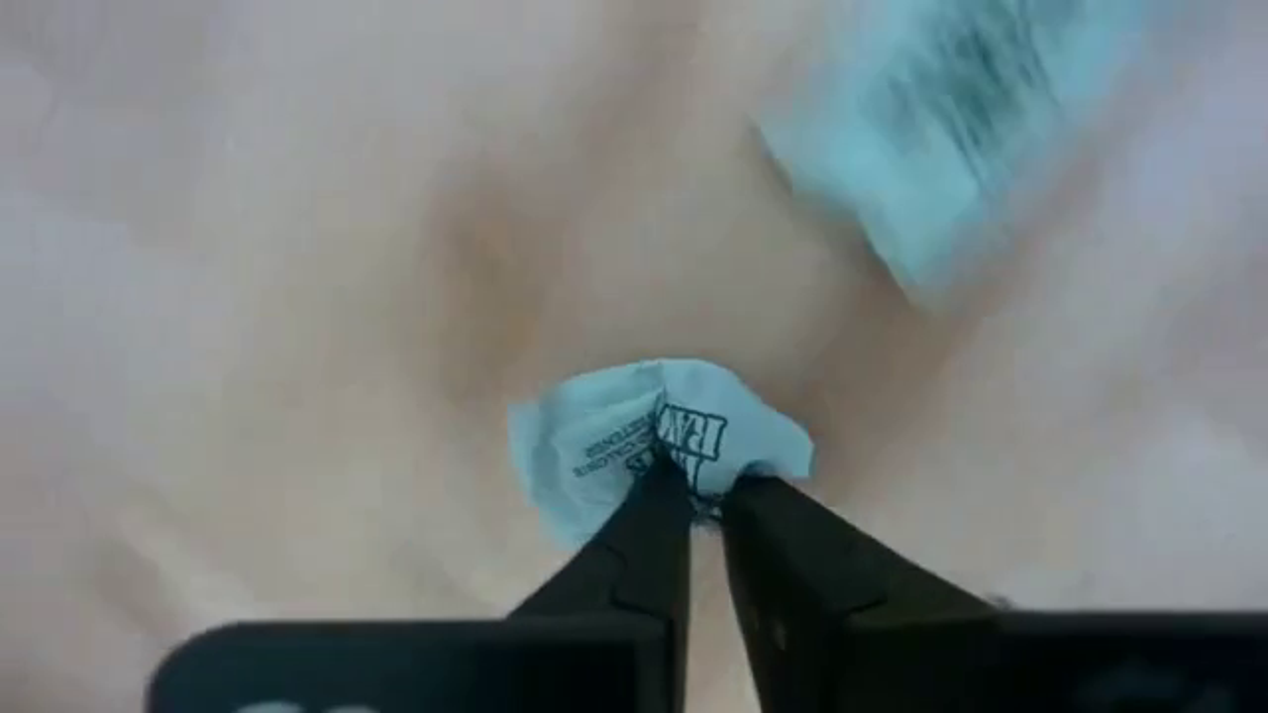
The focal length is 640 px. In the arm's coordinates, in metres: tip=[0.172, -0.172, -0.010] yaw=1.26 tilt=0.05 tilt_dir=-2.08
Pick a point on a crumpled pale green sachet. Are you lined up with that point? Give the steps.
Crumpled pale green sachet: pixel (654, 440)
Going straight down, the gripper lands at: (697, 457)
Gap right in the image ≈ -0.007 m
Gap up in the image ≈ 0.008 m
Image right, in the arm's axes = (cos(yaw), sin(yaw)) = (cos(1.26), sin(1.26)) = (0.306, 0.952)
Image up, in the arm's axes = (-sin(yaw), cos(yaw)) = (-0.952, 0.306)
Move = gap right · image right + gap up · image up = -0.007 · (0.306, 0.952) + 0.008 · (-0.952, 0.306) = (-0.010, -0.004) m
Target = tip + move = (0.172, -0.172) + (-0.010, -0.004) = (0.162, -0.176) m
Length of the move = √((-0.010)² + (-0.004)²) = 0.011 m
Lined up (within 0.02 m)? 0.011 < 0.02, so yes
